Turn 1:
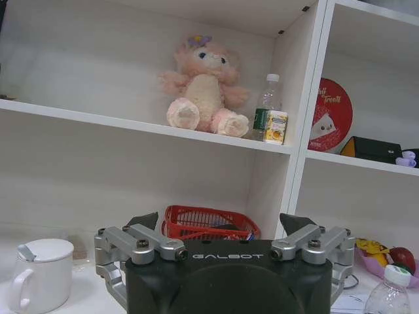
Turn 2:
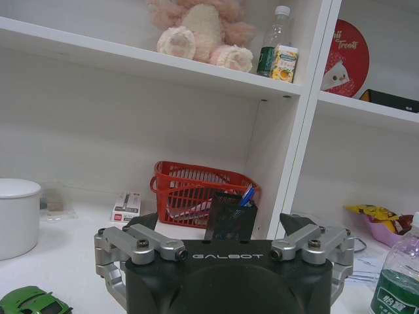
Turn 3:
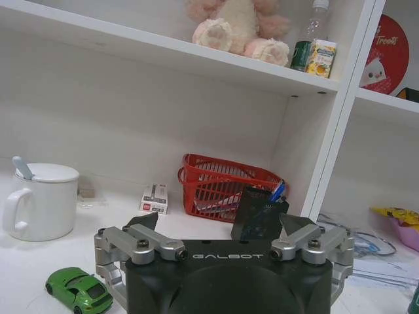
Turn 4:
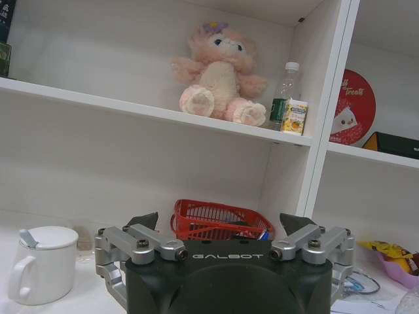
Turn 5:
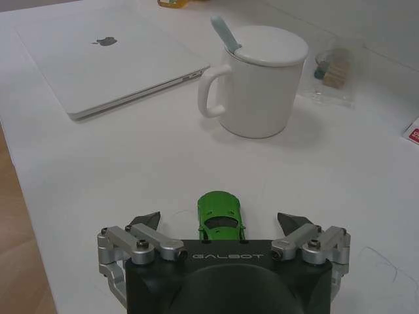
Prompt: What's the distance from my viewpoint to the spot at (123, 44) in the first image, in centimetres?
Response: 72.9

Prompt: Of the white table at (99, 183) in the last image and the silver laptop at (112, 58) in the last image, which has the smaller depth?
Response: white table

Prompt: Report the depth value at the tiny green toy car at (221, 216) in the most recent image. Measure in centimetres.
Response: 21.1

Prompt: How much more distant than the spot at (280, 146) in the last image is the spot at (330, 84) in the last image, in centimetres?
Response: 7.2

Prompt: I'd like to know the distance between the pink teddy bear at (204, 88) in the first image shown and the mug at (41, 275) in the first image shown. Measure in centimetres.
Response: 51.4

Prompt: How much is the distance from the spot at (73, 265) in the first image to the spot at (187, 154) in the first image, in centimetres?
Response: 41.2

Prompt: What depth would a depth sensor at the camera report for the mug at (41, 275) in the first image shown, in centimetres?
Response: 41.5

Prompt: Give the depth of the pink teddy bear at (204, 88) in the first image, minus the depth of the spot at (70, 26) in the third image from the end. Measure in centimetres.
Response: 21.5

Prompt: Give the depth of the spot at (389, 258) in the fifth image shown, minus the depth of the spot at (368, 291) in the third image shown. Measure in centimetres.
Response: -22.2

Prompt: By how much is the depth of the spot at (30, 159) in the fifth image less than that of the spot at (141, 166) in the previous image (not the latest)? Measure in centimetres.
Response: 47.8

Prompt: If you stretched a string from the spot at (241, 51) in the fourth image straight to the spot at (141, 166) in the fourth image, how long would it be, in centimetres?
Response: 41.4

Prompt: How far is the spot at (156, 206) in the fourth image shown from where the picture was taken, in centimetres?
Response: 75.9

